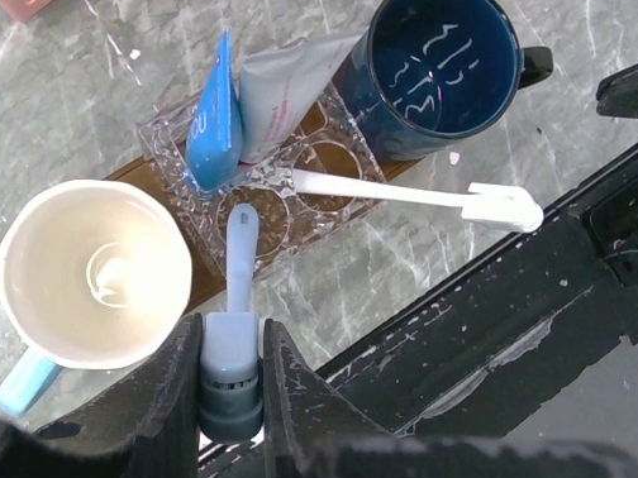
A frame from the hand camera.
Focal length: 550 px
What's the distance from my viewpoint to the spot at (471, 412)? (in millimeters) Maybe 416 millimeters.
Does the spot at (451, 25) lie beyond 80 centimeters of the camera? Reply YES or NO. NO
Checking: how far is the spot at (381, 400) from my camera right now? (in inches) The depth is 15.8 inches.
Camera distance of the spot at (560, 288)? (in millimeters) Its depth is about 445 millimeters.
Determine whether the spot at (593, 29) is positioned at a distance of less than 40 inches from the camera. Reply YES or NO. YES
